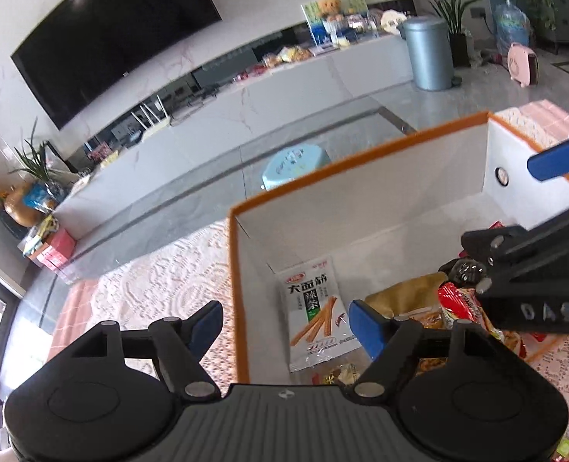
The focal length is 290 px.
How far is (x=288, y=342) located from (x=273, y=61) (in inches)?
62.61

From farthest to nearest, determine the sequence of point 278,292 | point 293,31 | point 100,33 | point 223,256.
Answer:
point 293,31 → point 100,33 → point 223,256 → point 278,292

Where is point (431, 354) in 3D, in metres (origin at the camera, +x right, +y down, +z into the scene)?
(0.050, 0.042, 0.083)

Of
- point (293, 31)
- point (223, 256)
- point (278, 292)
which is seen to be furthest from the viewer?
point (293, 31)

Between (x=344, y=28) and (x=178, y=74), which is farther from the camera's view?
(x=178, y=74)

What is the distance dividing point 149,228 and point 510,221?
150.4cm

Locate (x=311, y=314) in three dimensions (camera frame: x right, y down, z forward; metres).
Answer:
(0.027, 0.085, 0.284)

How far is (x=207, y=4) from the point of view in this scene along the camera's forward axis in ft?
3.640

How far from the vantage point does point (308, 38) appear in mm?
1461

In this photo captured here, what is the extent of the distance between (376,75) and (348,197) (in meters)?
1.449

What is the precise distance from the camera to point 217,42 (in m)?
1.347

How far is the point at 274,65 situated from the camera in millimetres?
1425

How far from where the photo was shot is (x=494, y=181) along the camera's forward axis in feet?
0.865

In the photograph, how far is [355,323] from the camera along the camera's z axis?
123 mm

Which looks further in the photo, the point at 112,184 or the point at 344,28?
the point at 112,184

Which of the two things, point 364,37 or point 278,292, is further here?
point 364,37

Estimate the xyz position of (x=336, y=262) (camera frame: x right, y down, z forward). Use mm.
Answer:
(60, 35, 323)

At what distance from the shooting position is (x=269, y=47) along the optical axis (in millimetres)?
1458

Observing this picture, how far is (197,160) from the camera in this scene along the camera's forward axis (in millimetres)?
1571

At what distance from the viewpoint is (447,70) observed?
1174mm

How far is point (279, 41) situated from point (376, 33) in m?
0.565

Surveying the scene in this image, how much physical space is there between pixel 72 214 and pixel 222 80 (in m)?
1.330

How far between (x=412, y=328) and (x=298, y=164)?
3.000ft
